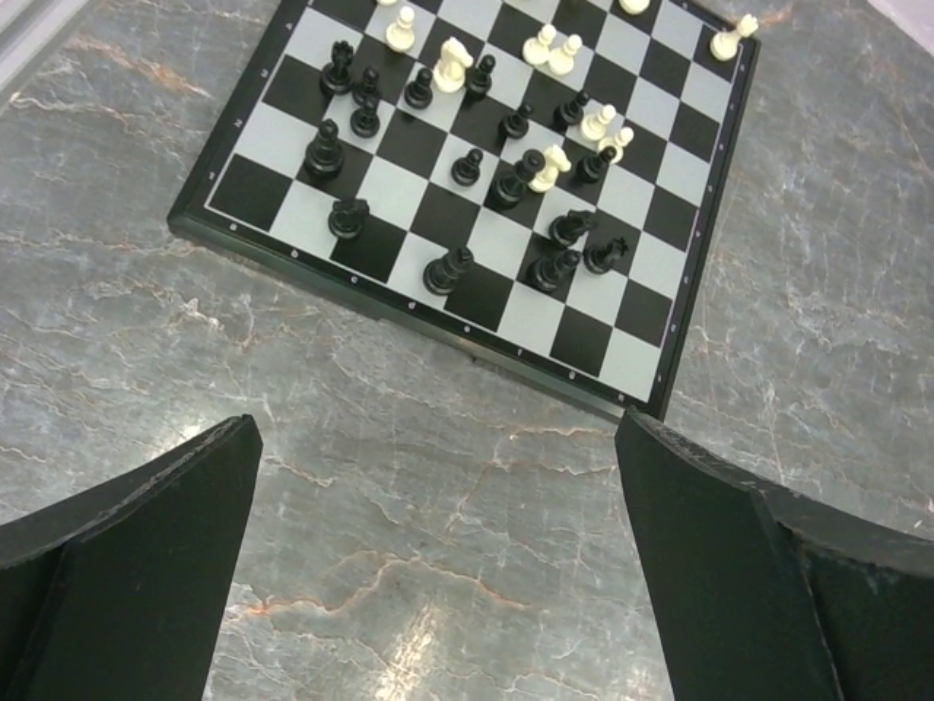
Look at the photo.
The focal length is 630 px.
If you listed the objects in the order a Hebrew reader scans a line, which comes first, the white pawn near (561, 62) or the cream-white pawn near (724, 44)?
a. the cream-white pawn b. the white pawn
a. the cream-white pawn
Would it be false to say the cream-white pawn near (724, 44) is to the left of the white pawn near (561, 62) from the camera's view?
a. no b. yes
b. yes
